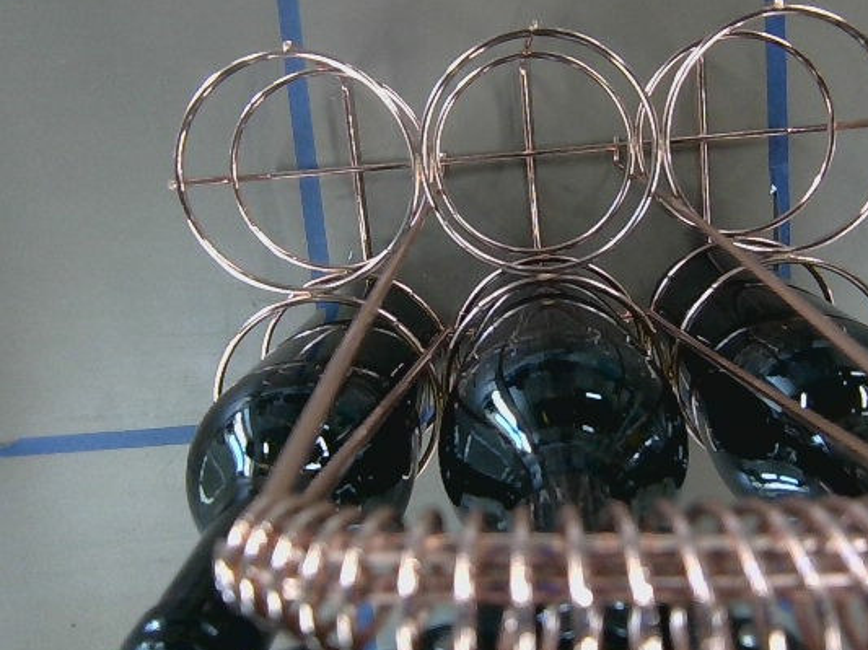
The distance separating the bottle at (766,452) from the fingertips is 0.10 m.
